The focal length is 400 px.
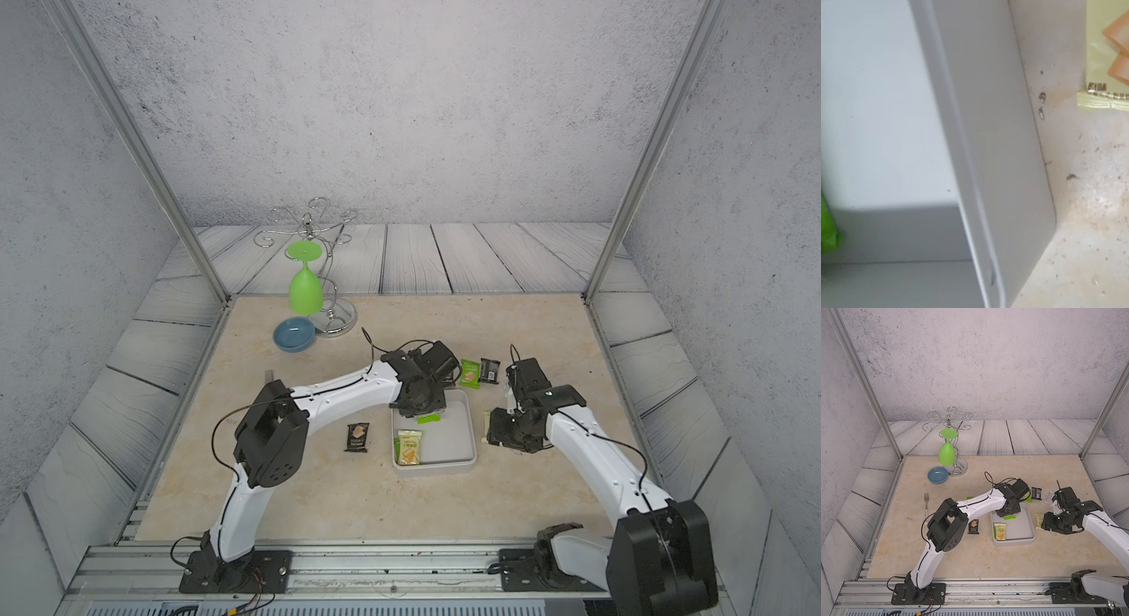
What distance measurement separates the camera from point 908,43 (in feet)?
0.643

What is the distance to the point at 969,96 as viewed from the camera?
14.2cm

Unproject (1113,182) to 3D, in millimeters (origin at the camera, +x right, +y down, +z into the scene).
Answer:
(60, 13, 172)

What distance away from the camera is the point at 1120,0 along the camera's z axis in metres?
0.129

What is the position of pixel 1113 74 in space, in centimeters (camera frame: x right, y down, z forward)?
(4.9, -2.6, 13.9)

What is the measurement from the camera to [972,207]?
0.469ft

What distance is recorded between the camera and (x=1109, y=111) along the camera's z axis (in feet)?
0.527

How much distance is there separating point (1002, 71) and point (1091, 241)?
8.6 centimetres

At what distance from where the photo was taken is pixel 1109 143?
16.6 centimetres

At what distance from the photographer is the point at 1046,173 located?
0.615 feet

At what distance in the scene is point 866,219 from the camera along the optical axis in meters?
0.246

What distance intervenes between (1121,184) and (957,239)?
90 millimetres

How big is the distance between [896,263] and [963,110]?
0.428 feet

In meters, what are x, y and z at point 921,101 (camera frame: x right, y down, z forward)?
(-0.022, -0.024, 0.204)

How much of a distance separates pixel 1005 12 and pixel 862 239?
145mm

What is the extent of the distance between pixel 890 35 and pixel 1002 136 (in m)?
0.077

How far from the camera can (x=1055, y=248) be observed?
20.0 centimetres
